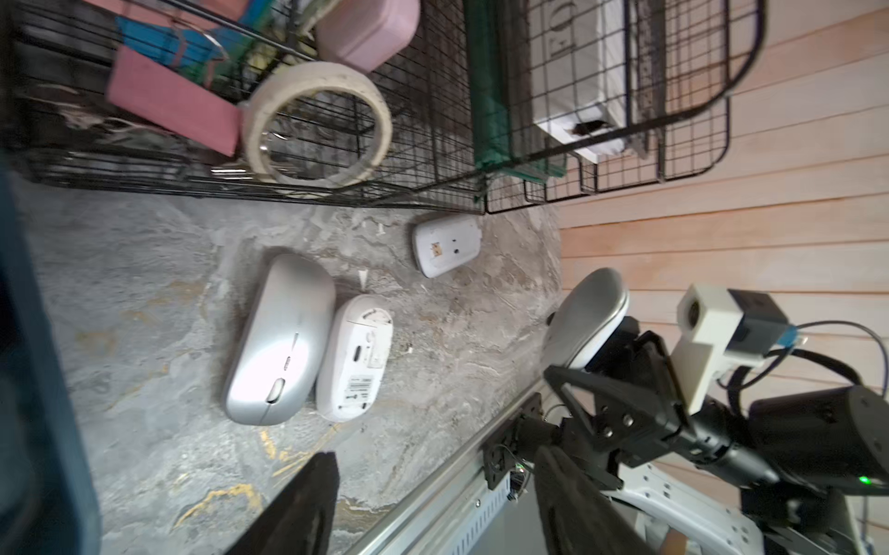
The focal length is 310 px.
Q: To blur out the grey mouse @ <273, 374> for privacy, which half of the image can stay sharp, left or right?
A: Right
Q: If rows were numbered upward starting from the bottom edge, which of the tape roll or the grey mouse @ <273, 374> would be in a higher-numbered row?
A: The tape roll
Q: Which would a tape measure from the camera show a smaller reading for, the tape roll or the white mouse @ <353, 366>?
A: The tape roll
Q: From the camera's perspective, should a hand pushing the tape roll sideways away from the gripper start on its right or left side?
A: Right
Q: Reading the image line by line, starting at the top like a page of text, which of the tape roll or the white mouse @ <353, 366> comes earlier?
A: The tape roll
